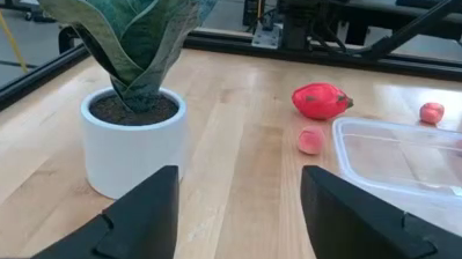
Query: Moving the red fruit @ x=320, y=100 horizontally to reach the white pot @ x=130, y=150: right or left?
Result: left
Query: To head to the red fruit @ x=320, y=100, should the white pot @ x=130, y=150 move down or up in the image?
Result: up
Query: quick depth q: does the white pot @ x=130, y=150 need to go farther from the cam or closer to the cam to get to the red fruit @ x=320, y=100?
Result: farther
